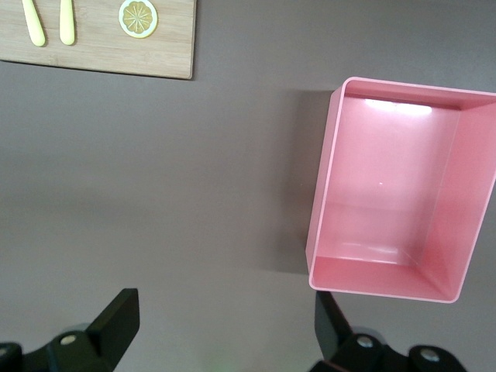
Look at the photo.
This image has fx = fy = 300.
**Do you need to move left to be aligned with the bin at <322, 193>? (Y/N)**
N

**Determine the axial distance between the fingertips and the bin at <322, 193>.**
Around 30.4 centimeters forward.

